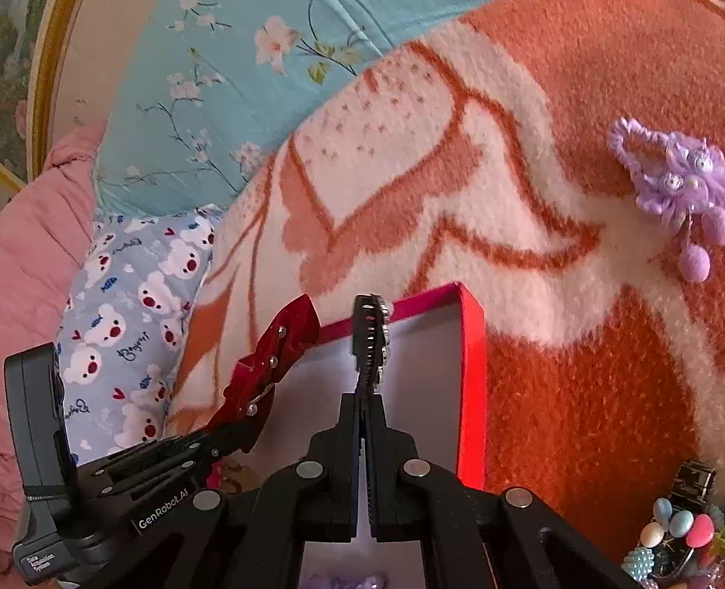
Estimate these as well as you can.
[INFO] farther item, pixel (527,346) vs pixel (618,419): pixel (527,346)
[INFO] pixel (317,563) vs pixel (302,83) nearer camera: pixel (317,563)
[INFO] nearer of pixel (311,368) and pixel (577,269): pixel (577,269)
[INFO] estimated depth of pixel (580,73): 17.0 centimetres
